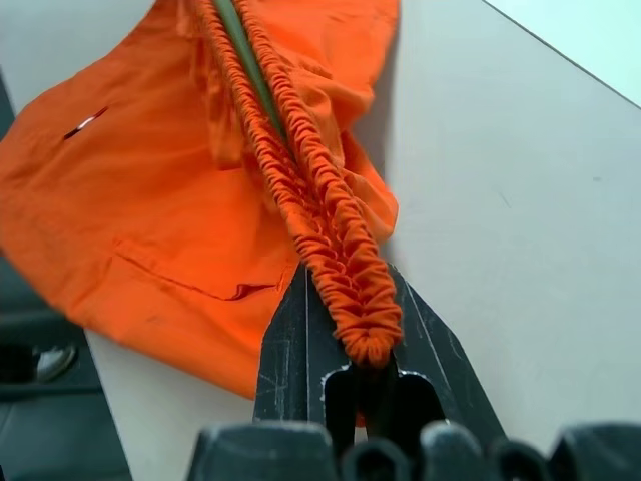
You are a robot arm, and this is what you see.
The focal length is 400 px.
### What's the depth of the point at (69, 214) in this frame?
0.219 m.

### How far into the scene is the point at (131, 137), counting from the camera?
0.237 m.

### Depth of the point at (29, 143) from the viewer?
0.242 m.

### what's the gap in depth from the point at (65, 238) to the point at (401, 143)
0.036 m.

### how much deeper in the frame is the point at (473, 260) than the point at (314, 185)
0.128 m.

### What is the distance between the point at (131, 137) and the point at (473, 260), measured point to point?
0.209 m.

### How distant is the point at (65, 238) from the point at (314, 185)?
0.189 m.

